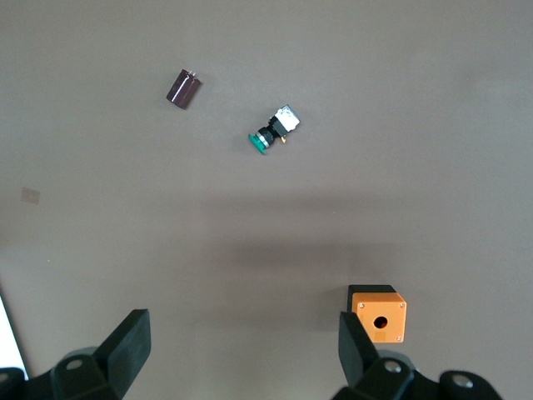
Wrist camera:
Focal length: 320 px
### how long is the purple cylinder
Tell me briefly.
Roughly 2.0 inches.

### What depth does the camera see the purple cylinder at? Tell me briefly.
About 19.0 inches from the camera.

